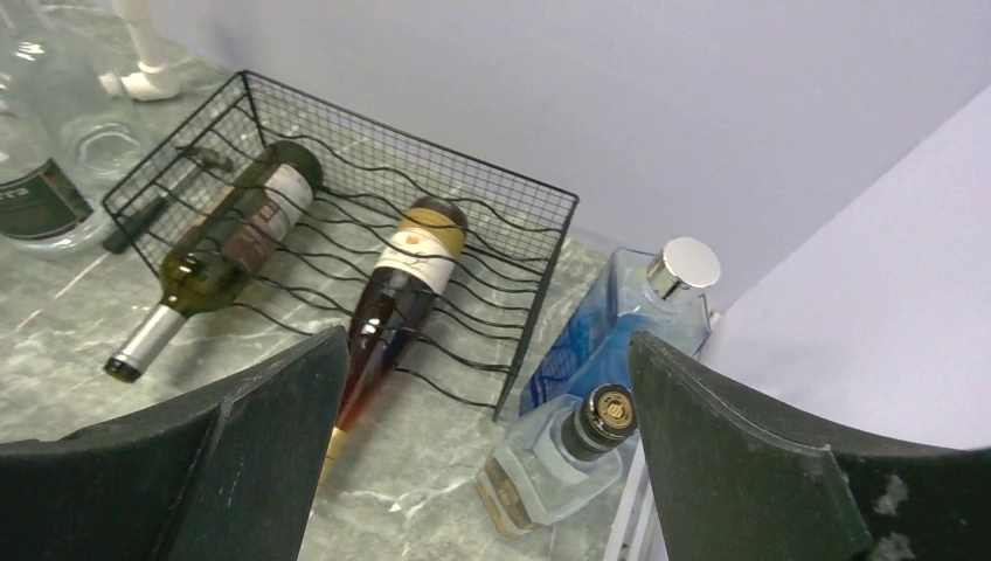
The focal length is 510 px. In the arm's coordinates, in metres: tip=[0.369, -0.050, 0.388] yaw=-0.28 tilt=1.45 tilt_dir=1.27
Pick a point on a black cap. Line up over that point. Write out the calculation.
Black cap: pixel (602, 422)
Where the gripper would land: (419, 520)
Offset right in the image ≈ 0.075 m
Offset up in the image ≈ 0.012 m
Image right, in the arm's axes = (cos(yaw), sin(yaw)) = (cos(-0.28), sin(-0.28)) = (0.961, -0.276)
Image up, in the arm's axes = (-sin(yaw), cos(yaw)) = (0.276, 0.961)
Move = offset right * image right + offset up * image up = 0.075 * (0.961, -0.276) + 0.012 * (0.276, 0.961) = (0.075, -0.009) m
New position = tip + move = (0.369, -0.050) + (0.075, -0.009) = (0.444, -0.059) m
Length of the move = sqrt(0.075^2 + (-0.009)^2) = 0.076 m
Already lined up (within 0.02 m)? 0.076 >= 0.02, so no
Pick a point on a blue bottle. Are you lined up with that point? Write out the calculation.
Blue bottle: pixel (632, 311)
Where the gripper would land: (419, 520)
Offset right in the image ≈ 0.101 m
Offset up in the image ≈ 0.079 m
Image right, in the arm's axes = (cos(yaw), sin(yaw)) = (cos(-0.28), sin(-0.28)) = (0.961, -0.276)
Image up, in the arm's axes = (-sin(yaw), cos(yaw)) = (0.276, 0.961)
Move = offset right * image right + offset up * image up = 0.101 * (0.961, -0.276) + 0.079 * (0.276, 0.961) = (0.119, 0.048) m
New position = tip + move = (0.369, -0.050) + (0.119, 0.048) = (0.488, -0.002) m
Length of the move = sqrt(0.119^2 + 0.048^2) = 0.128 m
Lined up (within 0.02 m)? 0.128 >= 0.02, so no
